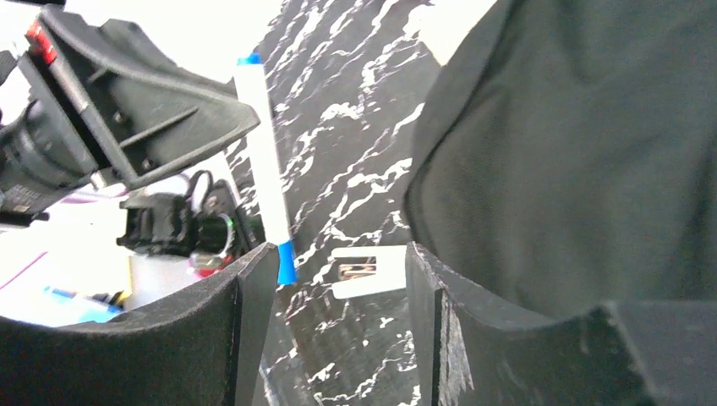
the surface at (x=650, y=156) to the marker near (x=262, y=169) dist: 23 centimeters
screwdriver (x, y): Screwdriver not found
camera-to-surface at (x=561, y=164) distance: 25 centimeters
